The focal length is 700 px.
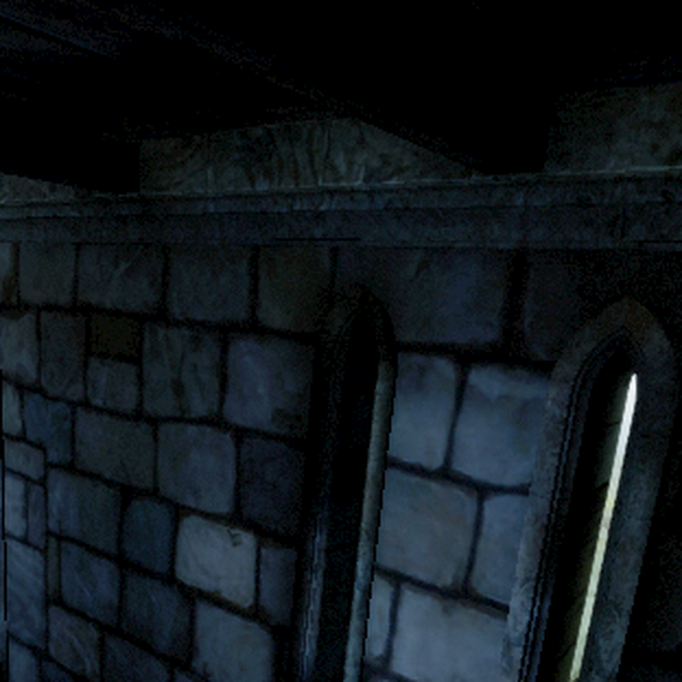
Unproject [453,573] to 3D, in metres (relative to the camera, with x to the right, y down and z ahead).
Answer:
(0.43, 0.90, 2.65)

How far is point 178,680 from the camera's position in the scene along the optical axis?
349 cm

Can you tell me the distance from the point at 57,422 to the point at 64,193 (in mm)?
1300

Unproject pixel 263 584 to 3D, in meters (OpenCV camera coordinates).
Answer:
(-0.37, 1.16, 3.15)

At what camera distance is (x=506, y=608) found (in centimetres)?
254

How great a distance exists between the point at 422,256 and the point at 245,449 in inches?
46.5

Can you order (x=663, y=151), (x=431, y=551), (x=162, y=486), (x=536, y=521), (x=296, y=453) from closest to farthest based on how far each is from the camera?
(x=663, y=151), (x=536, y=521), (x=431, y=551), (x=296, y=453), (x=162, y=486)

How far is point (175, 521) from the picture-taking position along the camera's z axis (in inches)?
138

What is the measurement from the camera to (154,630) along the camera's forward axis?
11.8 feet

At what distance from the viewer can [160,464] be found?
354 cm

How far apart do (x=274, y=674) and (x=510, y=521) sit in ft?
4.73

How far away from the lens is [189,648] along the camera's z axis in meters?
3.44

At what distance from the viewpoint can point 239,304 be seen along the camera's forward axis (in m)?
3.23

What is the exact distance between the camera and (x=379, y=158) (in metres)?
2.69

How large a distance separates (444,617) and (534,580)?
41 cm

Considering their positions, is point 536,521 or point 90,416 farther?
point 90,416

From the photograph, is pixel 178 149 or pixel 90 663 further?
pixel 90 663

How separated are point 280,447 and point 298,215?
3.21ft

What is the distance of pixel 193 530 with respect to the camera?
341 cm

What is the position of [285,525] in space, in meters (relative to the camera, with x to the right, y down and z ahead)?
(-0.26, 0.85, 3.09)

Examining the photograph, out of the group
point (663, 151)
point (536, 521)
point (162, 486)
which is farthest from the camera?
point (162, 486)

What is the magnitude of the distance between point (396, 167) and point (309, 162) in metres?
0.38

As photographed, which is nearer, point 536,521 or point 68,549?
point 536,521
